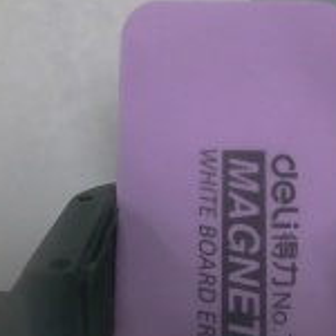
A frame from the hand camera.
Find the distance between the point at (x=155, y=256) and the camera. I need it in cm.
8.9 centimetres
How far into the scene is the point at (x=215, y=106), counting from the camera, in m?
0.092 metres
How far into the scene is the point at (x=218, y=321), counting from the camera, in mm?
85 millimetres
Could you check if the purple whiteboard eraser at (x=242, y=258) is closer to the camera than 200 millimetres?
yes
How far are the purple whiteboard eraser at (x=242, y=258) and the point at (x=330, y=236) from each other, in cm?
1.6 centimetres
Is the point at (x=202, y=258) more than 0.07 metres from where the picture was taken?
yes
